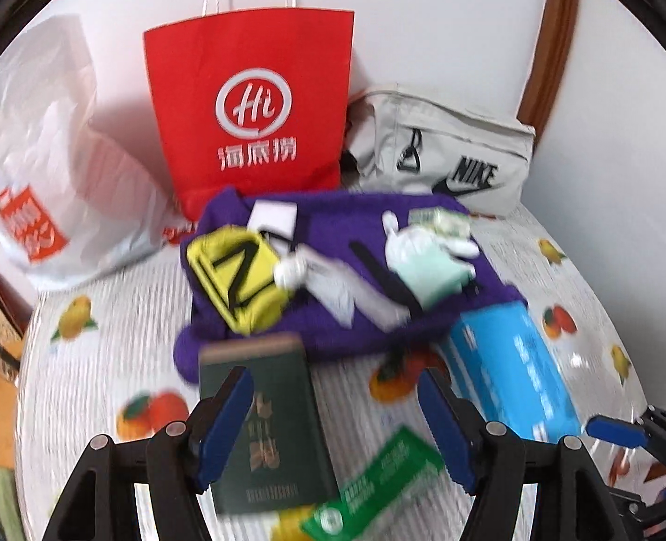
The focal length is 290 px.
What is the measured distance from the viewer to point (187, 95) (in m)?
0.238

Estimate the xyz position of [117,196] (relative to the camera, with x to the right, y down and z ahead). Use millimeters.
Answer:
(-235, -88, 243)

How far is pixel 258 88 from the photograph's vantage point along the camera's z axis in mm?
262

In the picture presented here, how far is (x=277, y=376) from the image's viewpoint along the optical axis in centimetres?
17.7

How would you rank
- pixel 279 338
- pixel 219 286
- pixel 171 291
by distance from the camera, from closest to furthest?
pixel 279 338, pixel 219 286, pixel 171 291

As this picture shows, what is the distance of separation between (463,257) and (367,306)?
0.165m

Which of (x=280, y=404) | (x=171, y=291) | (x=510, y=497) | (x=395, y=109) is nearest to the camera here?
(x=510, y=497)

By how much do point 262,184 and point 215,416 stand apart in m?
0.328

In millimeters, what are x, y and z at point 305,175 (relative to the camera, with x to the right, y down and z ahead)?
(-36, -128, 369)

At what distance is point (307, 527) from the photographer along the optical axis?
5.87 inches

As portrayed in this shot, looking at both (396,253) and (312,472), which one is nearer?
(312,472)

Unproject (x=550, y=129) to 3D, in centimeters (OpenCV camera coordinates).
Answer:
(51.0, -35.3, 47.5)

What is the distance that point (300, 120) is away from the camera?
0.309 meters

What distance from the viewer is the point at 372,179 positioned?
16.03 inches

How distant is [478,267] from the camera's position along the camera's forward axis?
0.322 m

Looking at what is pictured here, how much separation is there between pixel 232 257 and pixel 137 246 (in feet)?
0.468

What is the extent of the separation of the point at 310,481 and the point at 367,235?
291 millimetres

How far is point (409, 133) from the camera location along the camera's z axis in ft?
1.159

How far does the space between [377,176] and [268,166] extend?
0.505 ft

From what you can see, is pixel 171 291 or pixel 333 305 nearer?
pixel 333 305

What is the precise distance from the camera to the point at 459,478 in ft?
0.200

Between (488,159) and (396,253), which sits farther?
(488,159)

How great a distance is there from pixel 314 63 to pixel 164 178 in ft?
0.933
